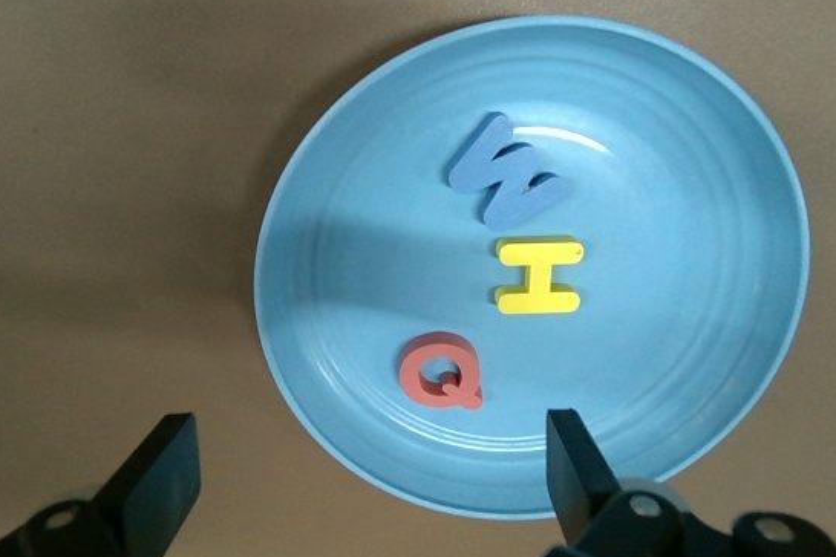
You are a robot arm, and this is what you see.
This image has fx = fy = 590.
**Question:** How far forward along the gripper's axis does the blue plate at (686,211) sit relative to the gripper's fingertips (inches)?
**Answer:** 2.5

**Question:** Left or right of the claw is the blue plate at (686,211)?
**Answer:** right

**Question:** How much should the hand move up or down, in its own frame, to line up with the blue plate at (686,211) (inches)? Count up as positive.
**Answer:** 1.9

